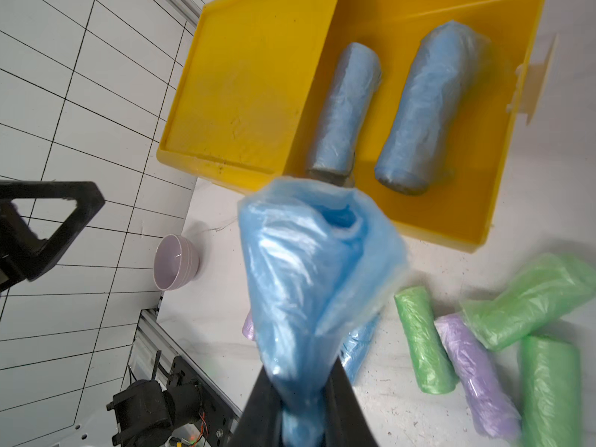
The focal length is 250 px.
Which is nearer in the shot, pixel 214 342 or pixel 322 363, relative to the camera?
pixel 322 363

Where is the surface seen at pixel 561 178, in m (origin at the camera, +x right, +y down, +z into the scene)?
(0.277, -0.044, 0.258)

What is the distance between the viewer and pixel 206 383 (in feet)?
1.591

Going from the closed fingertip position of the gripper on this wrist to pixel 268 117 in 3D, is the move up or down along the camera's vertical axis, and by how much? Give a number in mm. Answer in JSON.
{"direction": "up", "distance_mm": 133}

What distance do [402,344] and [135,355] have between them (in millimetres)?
681

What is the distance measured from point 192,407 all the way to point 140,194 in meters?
0.467

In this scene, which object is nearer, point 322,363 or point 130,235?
point 322,363

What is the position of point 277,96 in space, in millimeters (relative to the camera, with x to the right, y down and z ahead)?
(-17, -98, 207)

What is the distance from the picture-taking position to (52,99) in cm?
48.4

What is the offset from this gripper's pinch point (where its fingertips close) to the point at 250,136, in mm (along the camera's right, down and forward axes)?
(-43, -121, 122)

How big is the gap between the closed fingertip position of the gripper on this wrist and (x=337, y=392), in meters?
0.026

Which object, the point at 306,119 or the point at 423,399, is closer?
the point at 306,119

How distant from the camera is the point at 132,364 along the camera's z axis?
66.3 cm

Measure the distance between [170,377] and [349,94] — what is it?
0.611 metres

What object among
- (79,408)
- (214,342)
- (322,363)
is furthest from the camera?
(79,408)

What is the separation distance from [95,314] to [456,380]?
2.427 ft

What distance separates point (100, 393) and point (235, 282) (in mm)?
503

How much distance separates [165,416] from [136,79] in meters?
0.642

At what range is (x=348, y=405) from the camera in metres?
0.067

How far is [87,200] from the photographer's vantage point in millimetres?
166

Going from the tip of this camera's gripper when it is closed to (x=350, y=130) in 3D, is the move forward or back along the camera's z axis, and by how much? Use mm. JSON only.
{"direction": "forward", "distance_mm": 107}

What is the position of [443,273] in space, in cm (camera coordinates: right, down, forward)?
(17.8, 5.7, 30.3)

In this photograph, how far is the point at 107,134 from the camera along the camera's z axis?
1.835 feet

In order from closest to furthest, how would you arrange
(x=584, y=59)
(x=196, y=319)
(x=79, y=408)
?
1. (x=584, y=59)
2. (x=196, y=319)
3. (x=79, y=408)

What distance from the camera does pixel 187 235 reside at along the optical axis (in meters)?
0.630

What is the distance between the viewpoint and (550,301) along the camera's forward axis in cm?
22.2

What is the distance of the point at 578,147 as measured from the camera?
0.838 feet
